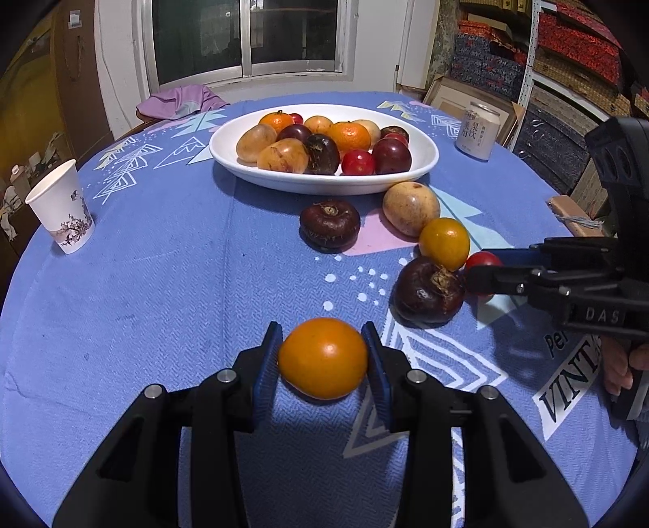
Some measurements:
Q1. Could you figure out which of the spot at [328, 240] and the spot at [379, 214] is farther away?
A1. The spot at [379, 214]

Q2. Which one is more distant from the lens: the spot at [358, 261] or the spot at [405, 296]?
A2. The spot at [358, 261]

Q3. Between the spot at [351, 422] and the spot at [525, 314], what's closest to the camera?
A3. The spot at [351, 422]

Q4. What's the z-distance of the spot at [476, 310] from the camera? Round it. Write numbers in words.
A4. Fourteen centimetres

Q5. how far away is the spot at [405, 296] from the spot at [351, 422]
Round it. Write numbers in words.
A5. Seven centimetres

